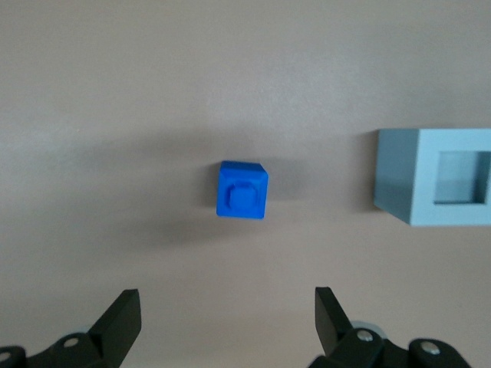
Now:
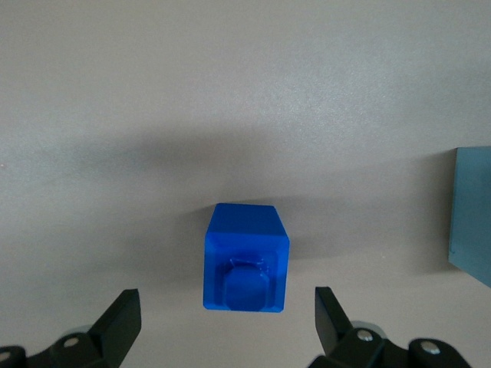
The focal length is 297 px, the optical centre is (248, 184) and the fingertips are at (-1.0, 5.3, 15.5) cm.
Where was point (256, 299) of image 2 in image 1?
[249, 206]
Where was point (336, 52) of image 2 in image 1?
[303, 64]
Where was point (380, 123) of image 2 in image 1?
[330, 110]
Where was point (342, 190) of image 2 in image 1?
[305, 154]
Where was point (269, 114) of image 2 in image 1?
[259, 103]
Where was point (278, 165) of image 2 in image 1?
[263, 136]
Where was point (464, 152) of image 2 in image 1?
[383, 132]
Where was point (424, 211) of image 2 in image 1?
[358, 169]
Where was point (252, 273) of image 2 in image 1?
[247, 190]
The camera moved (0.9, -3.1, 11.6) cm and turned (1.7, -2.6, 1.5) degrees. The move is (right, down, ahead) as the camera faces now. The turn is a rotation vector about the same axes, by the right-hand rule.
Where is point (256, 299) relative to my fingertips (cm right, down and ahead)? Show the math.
In image 1: (249, 206)
Lens distortion: small
With the camera's turn undone = (249, 206) rotated by (-1.7, 2.6, -1.5) degrees = (263, 215)
Parallax in y = 215 - 299 = -84 px
Pixels from centre = 215 - 184 = 31 px
Depth = (focal length × move down - pixels from centre × move ahead) / parallax = (297 × (-3.1) - 31 × 11.6) / (-84) = (-920.7 - 359.6) / (-84) = -1280.3 / (-84) = 15.2 cm
Right of the camera = (x - centre x) × depth / focal length = (256 - 248) × 15.2 / 297 = 0.4 cm
Down from the camera = (y - centre y) × depth / focal length = (299 - 184) × 15.2 / 297 = 5.9 cm
Offset = (right, down, depth) - fingertips = (0.4, 5.9, 15.2) - (-1.0, 5.3, 15.5) = (1.4, 0.6, -0.3) cm
Would closing now pinch that exact spot? yes
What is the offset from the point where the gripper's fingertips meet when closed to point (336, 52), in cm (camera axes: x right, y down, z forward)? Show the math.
In image 1: (303, 64)
Lens distortion: small
With the camera's turn undone = (303, 64) rotated by (-1.7, 2.6, -1.5) degrees = (313, 72)
Parallax in x = 313 - 336 = -23 px
Pixels from centre = 313 - 248 = 65 px
Depth = (focal length × move right - pixels from centre × move ahead) / parallax = (297 × 0.9 - 65 × 11.6) / (-23) = (267.3 - 754) / (-23) = -486.7 / (-23) = 21.2 cm
Right of the camera = (x - centre x) × depth / focal length = (336 - 248) × 21.2 / 297 = 6.3 cm
Down from the camera = (y - centre y) × depth / focal length = (52 - 184) × 21.2 / 297 = -9.4 cm
Offset = (right, down, depth) - fingertips = (6.3, -9.4, 21.2) - (-1.0, 5.3, 15.5) = (7.3, -14.7, 5.7) cm
Would closing now pinch that exact spot? no
